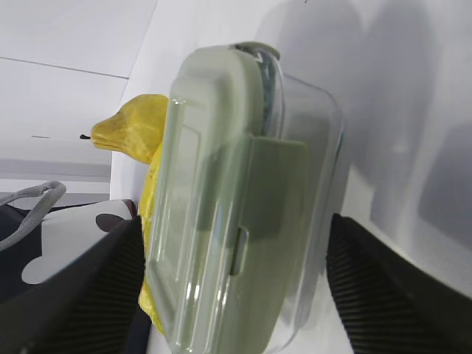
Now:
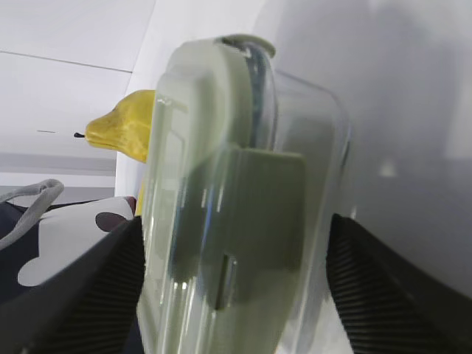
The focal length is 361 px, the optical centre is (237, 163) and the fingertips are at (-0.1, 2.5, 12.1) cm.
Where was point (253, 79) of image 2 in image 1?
[264, 80]
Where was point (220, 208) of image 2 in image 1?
[236, 187]
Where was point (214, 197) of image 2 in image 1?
[230, 178]
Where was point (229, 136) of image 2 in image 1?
[245, 126]
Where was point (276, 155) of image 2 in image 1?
[284, 142]
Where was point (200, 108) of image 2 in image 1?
[218, 104]
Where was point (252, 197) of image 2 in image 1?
[262, 178]
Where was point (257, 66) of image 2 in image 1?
[268, 69]
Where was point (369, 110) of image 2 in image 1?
[359, 107]
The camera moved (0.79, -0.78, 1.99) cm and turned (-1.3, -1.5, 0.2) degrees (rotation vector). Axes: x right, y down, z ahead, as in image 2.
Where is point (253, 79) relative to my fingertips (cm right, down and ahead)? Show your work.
Same point in image 1: (264, 80)
Lens distortion: small
With the camera's turn undone = (264, 80) rotated by (1.3, 1.5, -0.2) degrees = (273, 71)
Shift in x = 273 − 253 = 20 px
Pixels from centre = 273 − 237 = 36 px
Depth = (focal length × move right − pixels from centre × move ahead) / shift = (361 × 0.79 − 36 × 1.99) / 20 = (285.19 − 71.64) / 20 = 213.55 / 20 = 10.7 cm
Right of the camera = (x − centre x) × depth / focal length = (253 − 237) × 10.7 / 361 = 0.5 cm
Down from the camera = (y − centre y) × depth / focal length = (79 − 163) × 10.7 / 361 = -2.5 cm
Offset = (right, down, depth) − fingertips = (0.5, -2.5, 10.7) − (-0.1, 2.5, 12.1) = (0.6, -5.0, -1.4) cm
If I closed now, would that point be between the fingertips? no
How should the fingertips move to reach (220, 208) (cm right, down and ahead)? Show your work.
Same point in image 1: (236, 187)
Lens distortion: small
With the camera's turn undone = (236, 187) rotated by (1.3, 1.5, -0.2) degrees = (246, 179)
Shift in y = 179 − 208 = -29 px
Pixels from centre = 179 − 163 = 16 px
Depth = (focal length × move down − pixels from centre × move ahead) / shift = (361 × (-0.78) − 16 × 1.99) / (-29) = (-281.58 − 31.84) / (-29) = -313.42 / (-29) = 10.8 cm
Right of the camera = (x − centre x) × depth / focal length = (220 − 237) × 10.8 / 361 = -0.5 cm
Down from the camera = (y − centre y) × depth / focal length = (208 − 163) × 10.8 / 361 = 1.3 cm
Offset = (right, down, depth) − fingertips = (-0.5, 1.3, 10.8) − (-0.1, 2.5, 12.1) = (-0.4, -1.2, -1.3) cm
If I closed now, would that point be between the fingertips? maybe
